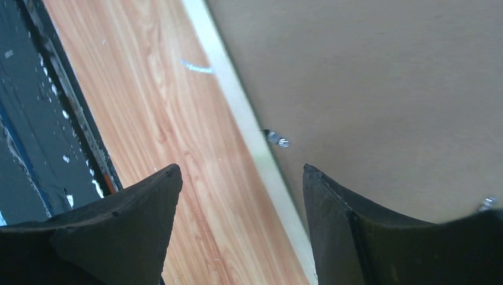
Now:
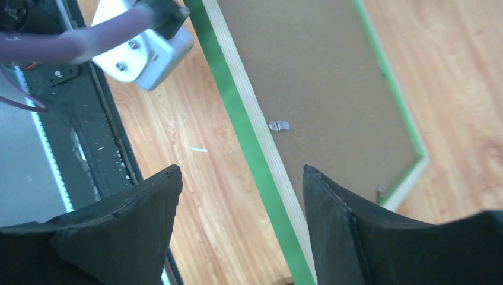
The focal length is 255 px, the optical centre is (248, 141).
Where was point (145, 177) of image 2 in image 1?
[96, 117]
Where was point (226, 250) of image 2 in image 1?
[245, 256]
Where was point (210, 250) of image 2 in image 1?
[216, 253]
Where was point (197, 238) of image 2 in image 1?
[194, 232]
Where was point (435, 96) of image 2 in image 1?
out of view
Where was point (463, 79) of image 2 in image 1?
out of view
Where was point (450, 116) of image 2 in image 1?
out of view
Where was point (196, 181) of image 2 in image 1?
[194, 133]
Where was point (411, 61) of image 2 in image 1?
out of view
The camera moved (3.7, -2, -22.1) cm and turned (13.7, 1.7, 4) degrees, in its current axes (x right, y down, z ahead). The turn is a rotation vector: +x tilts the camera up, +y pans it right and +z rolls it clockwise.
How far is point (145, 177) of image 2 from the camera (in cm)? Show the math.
Match in image 1: (96, 117)
Lens distortion: small
Corrected for the turn = (96, 117) rotated by (-13.7, -1.7, -4) degrees = (85, 190)
Disparity in x = 85 - 145 = -60 px
Pixels from centre = 85 - 248 = -163 px
Depth = (focal length * move right - pixels from centre * move ahead) / disparity = (255 * 3.7 - (-163) * (-22.1)) / (-60) = (943.5 - 3602.3) / (-60) = -2658.8 / (-60) = 44.3 cm
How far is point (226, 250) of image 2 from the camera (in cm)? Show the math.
Match in image 1: (245, 256)
Lens distortion: small
Corrected for the turn = (245, 256) rotated by (-13.7, -1.7, -4) degrees = (248, 340)
Disparity in y = 340 - 250 = 90 px
Pixels from centre = 340 - 141 = 199 px
Depth = (focal length * move down - pixels from centre * move ahead) / disparity = (255 * (-2) - 199 * (-22.1)) / 90 = (-510 - (-4397.9)) / 90 = 3887.9 / 90 = 43.2 cm
